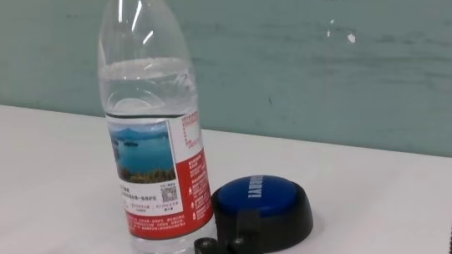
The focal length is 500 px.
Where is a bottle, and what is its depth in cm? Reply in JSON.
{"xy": [145, 68], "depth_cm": 31.5}
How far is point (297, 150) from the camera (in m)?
0.589
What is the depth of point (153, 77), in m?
0.317
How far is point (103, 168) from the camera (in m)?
0.595
